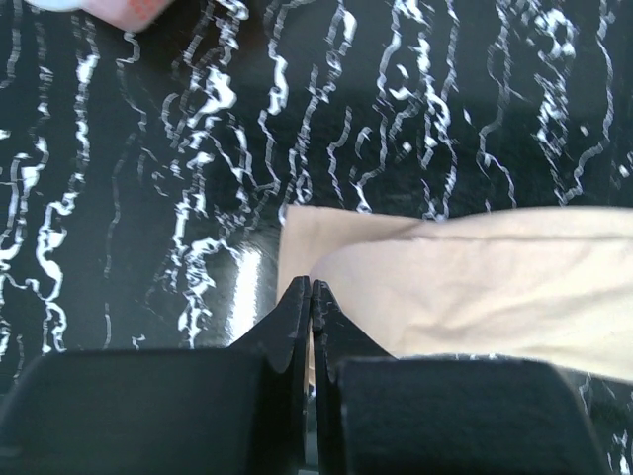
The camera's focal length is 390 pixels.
Query: How far into the scene is the point at [499, 313], counting from the camera? Use millimetres.
Result: 309 millimetres
Query: From where this photo was taken, how far away is the point at [594, 374]? Use millimetres.
Result: 324 millimetres
Query: Camera distance of the point at [587, 110]? Use millimetres.
Result: 333 millimetres
Query: Give the depth of the point at [74, 175] relative to the camera. Use millimetres.
Result: 344 millimetres
Query: Tell me the distance from the viewpoint to the point at [477, 57]. Use millimetres.
Result: 338 millimetres
Query: What depth does the camera see the point at [386, 74] at? Use millimetres.
Result: 339 millimetres
Query: Does the gap between the lens and the point at [367, 280] exceed 600 millimetres? Reply YES or NO.
Result: NO
Query: Measure the point at [74, 175] to the point at [386, 74], straight line. Use millimetres.
Result: 293 millimetres
